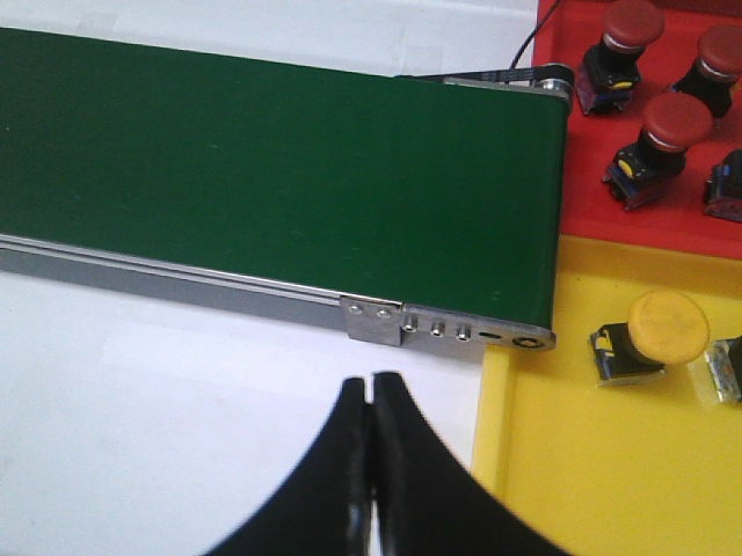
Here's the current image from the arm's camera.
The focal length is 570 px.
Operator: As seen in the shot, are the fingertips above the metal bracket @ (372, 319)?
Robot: nope
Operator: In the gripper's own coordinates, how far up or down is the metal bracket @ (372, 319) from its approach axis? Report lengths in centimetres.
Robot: down: 7 centimetres
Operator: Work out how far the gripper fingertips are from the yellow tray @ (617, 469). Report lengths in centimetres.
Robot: 26 centimetres
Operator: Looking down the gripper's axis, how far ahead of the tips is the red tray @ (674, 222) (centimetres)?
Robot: 27 centimetres
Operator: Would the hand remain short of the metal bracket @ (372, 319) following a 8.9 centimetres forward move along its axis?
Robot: yep
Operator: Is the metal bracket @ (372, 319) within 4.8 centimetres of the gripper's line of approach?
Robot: nope
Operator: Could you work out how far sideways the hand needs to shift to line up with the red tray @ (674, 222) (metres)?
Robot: right: 0.20 metres
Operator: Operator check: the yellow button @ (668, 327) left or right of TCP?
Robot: right
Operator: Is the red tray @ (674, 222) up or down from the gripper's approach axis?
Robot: down
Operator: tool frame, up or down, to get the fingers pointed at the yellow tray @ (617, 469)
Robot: down
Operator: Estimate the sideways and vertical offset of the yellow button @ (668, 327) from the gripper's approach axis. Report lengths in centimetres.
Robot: right: 14 centimetres, down: 6 centimetres
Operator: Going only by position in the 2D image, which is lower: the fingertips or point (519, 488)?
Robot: point (519, 488)
